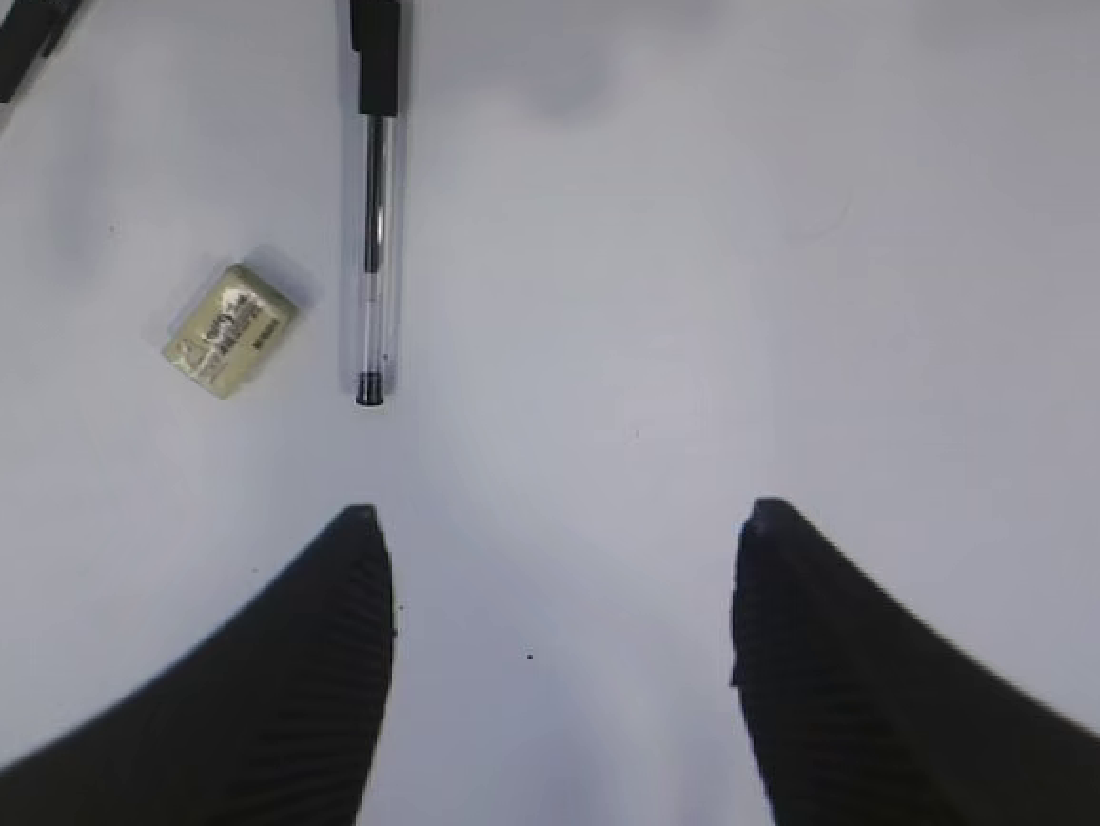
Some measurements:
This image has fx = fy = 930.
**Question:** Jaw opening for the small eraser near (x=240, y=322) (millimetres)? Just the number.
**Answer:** 23

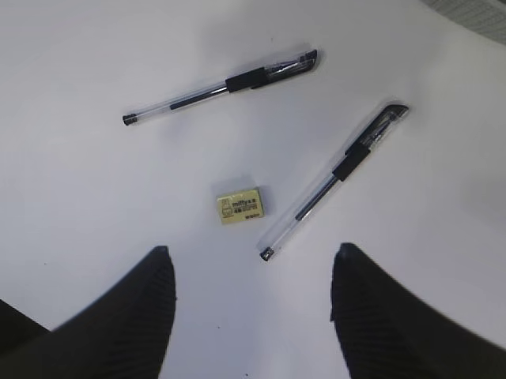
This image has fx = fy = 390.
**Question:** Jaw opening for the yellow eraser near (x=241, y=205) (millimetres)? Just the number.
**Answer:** 22

